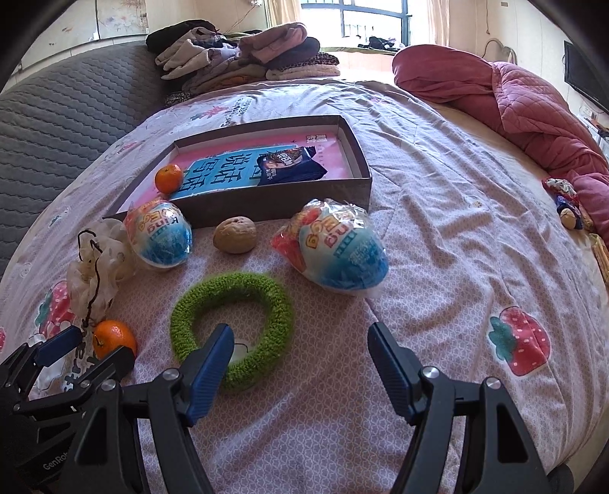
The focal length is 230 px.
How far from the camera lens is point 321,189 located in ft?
0.599

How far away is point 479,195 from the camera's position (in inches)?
8.02

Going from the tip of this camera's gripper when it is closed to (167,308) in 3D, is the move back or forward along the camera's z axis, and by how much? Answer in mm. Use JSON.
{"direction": "forward", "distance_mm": 20}

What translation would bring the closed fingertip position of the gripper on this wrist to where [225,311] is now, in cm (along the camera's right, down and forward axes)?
(-5.2, -0.7, 1.6)

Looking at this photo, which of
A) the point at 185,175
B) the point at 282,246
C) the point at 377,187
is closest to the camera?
the point at 282,246

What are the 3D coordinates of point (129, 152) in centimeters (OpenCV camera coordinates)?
(-44.8, -29.2, 42.7)

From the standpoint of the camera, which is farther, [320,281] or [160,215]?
[160,215]

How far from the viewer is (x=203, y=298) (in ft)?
0.438

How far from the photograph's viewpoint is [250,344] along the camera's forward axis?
13.0cm

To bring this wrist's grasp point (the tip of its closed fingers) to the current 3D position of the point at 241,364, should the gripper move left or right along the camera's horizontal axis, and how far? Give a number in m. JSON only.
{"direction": "left", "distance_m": 0.032}

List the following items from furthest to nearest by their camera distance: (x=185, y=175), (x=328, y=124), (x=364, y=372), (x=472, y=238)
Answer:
(x=328, y=124) → (x=185, y=175) → (x=472, y=238) → (x=364, y=372)

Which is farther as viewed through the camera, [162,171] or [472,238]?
[162,171]

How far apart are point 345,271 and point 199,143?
0.377 meters

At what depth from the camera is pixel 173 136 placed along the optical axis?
428mm

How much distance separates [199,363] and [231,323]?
6.1 centimetres

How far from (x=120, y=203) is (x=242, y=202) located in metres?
0.193

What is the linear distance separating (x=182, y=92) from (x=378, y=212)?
1385 millimetres

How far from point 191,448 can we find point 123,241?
0.179m

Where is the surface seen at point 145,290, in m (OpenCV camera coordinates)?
(-0.129, 0.020, 0.160)

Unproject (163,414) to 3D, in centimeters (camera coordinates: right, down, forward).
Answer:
(-4.3, 4.5, 5.1)

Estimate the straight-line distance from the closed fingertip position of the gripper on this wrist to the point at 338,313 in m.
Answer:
0.024

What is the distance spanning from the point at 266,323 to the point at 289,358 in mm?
25

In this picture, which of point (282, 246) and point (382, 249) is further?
point (282, 246)

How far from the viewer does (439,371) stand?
7.0 cm

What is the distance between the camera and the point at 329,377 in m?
0.117

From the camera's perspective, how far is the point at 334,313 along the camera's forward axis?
0.140m

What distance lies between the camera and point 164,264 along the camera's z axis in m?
0.152
